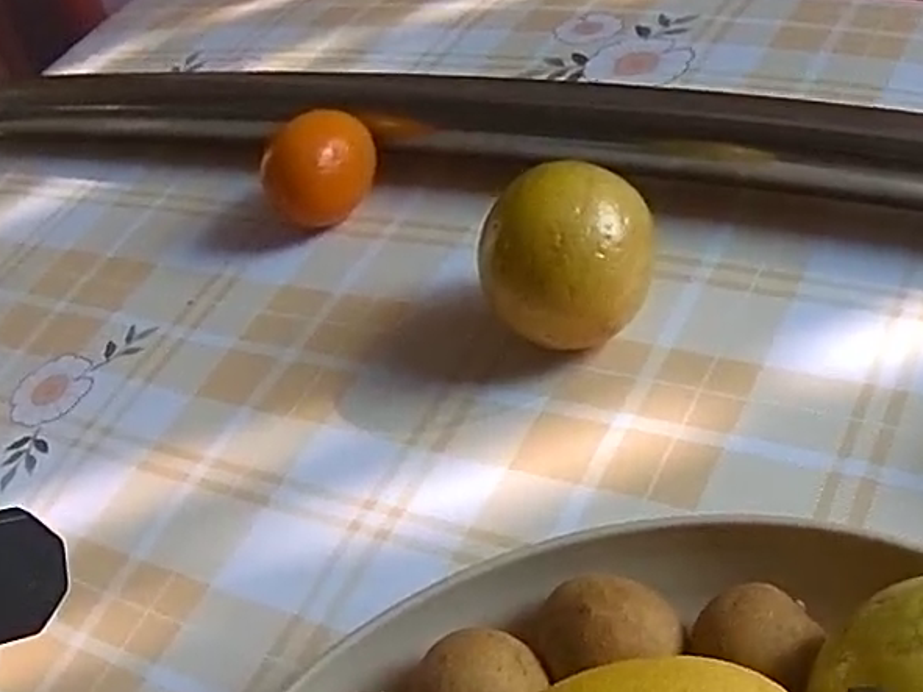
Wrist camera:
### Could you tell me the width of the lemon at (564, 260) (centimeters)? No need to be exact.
4

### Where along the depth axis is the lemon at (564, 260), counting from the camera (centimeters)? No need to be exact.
28

